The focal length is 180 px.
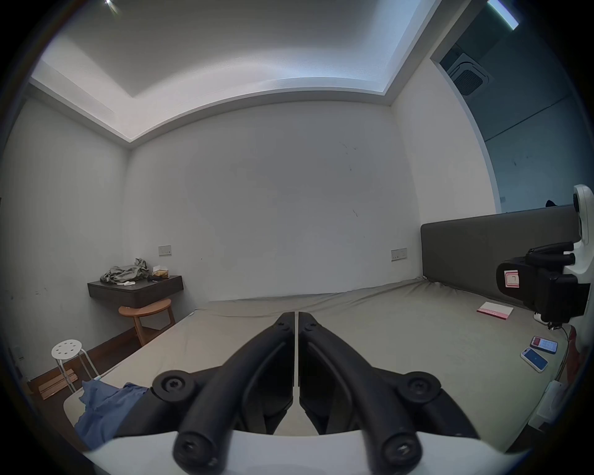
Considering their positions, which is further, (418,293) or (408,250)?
(408,250)

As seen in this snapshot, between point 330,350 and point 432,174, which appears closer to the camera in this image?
point 330,350

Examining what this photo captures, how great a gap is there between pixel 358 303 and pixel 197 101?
2454mm

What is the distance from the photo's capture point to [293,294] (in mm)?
1402

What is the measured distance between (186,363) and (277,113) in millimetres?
1974

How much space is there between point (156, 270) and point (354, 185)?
1.890 metres

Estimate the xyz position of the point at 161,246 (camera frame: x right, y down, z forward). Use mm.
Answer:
(-1351, 85, 1407)

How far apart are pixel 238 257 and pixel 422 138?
6.328ft

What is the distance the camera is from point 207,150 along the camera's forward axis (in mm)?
1415

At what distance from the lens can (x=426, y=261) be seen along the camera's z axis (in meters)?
1.306

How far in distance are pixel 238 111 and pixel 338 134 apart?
3.384 feet

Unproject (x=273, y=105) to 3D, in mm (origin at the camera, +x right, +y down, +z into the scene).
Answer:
(-241, -1328, 1422)

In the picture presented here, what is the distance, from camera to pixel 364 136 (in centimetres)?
141.9

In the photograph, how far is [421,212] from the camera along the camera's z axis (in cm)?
138.1

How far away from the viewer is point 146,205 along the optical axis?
1.410 m

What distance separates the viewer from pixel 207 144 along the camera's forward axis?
1415 mm

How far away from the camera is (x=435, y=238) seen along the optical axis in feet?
3.835

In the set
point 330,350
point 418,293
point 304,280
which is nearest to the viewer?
point 330,350

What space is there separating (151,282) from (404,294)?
1951 millimetres

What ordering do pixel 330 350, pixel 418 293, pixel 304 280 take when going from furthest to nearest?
1. pixel 304 280
2. pixel 418 293
3. pixel 330 350

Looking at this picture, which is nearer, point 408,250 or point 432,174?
point 432,174

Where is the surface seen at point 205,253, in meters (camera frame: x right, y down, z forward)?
(-0.809, 0.130, 1.406)

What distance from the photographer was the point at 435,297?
2.928 feet
